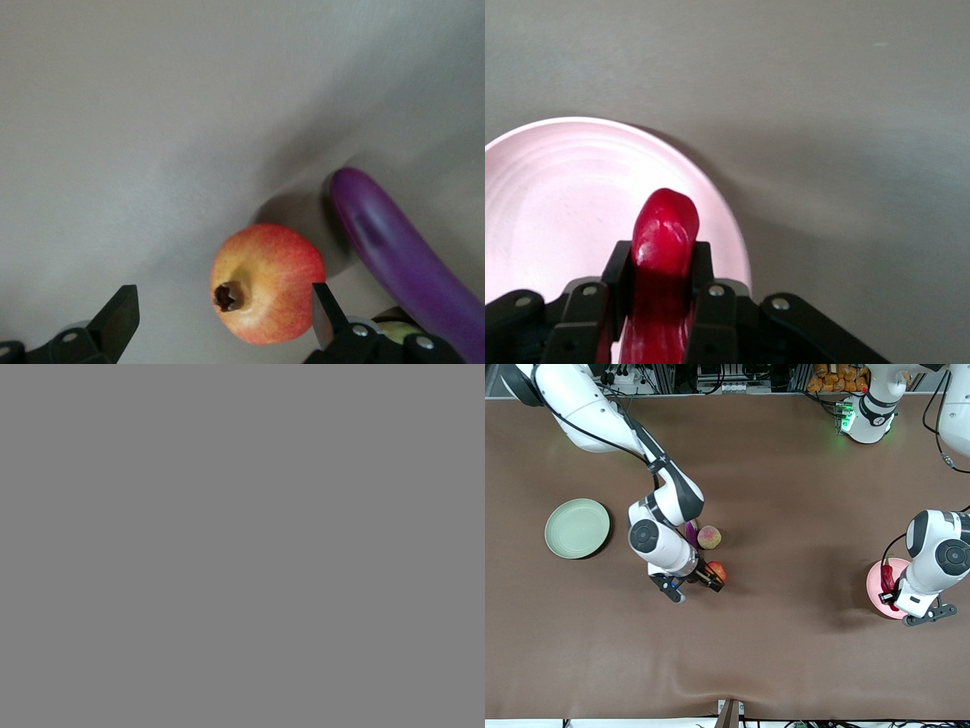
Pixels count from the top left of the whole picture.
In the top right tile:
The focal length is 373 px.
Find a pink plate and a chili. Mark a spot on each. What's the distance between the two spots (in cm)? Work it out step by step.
Pink plate: pixel (528, 211), depth ≈ 24.1 cm
Chili: pixel (663, 235), depth ≈ 13.6 cm
Offset across the image ≈ 9.5 cm
Depth offset = 24.1 - 13.6 = 10.5 cm
Straight-line distance = √(offset across the image² + depth offset²) = √(9.5² + 10.5²) = 14.2 cm
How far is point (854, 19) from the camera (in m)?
0.220
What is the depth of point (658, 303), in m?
0.134
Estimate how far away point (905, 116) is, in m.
0.221
